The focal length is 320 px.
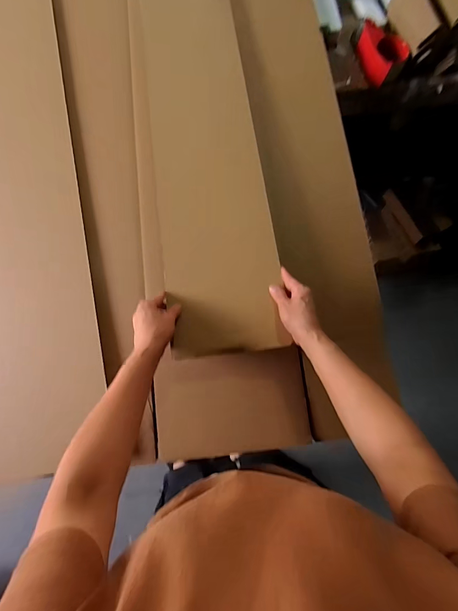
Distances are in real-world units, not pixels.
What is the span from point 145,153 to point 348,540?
74.2 cm

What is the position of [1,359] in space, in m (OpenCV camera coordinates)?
(-0.457, 0.108, 0.645)

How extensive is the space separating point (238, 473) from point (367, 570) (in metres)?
0.162

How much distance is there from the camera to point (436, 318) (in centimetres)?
158.7

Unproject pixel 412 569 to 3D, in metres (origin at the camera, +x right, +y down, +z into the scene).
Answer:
(0.121, 0.174, 0.211)

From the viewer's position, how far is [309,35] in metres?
0.743

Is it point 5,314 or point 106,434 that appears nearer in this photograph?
point 106,434

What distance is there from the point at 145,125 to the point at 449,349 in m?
1.651

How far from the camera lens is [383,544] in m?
0.232

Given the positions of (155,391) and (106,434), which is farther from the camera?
(155,391)

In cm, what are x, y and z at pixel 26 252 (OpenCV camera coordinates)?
(-49.5, -12.8, 78.8)

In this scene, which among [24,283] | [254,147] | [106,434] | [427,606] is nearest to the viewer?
[427,606]

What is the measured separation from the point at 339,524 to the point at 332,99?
2.509 ft

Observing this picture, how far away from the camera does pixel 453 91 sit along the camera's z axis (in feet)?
2.759

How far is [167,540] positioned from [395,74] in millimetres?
1059

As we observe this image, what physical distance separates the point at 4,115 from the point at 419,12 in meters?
0.989

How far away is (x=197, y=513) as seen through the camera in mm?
275

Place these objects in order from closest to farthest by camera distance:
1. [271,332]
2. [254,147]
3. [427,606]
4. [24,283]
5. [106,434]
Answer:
[427,606] < [106,434] < [271,332] < [254,147] < [24,283]

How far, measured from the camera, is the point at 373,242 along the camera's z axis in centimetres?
125.4

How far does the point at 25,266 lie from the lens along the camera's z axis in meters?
0.780

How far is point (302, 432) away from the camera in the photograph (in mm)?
590

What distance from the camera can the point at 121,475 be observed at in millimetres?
381

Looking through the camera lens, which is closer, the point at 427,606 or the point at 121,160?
the point at 427,606
